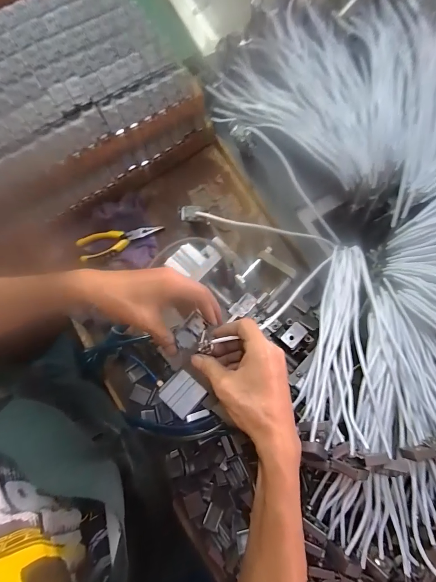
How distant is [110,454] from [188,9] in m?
0.929

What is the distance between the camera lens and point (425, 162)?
47.1 cm

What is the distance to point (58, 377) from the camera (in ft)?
1.812

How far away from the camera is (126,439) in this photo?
1.308 feet

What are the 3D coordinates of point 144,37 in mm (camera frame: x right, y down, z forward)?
(-103, -374, 503)

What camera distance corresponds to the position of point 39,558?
0.754 ft

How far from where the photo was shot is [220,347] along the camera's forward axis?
0.350 meters

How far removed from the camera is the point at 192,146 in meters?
0.596

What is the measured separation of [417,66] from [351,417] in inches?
21.76

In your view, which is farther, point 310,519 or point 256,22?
point 256,22

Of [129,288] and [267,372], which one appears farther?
[129,288]

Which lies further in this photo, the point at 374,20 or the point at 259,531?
the point at 374,20

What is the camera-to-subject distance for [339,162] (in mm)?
534

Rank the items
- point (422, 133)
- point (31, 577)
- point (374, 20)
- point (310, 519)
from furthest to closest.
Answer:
point (374, 20)
point (422, 133)
point (310, 519)
point (31, 577)

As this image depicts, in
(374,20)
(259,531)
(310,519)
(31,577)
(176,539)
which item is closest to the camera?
(31,577)

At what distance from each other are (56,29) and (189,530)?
2.506ft

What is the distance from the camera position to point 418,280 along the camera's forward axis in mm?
414

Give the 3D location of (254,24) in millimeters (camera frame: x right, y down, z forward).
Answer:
(69, -451, 556)

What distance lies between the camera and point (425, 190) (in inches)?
18.29

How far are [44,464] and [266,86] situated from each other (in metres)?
0.652

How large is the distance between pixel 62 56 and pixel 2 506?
58.4cm

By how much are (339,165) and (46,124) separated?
46.0 cm

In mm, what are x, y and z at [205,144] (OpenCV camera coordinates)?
(-17, -270, 601)
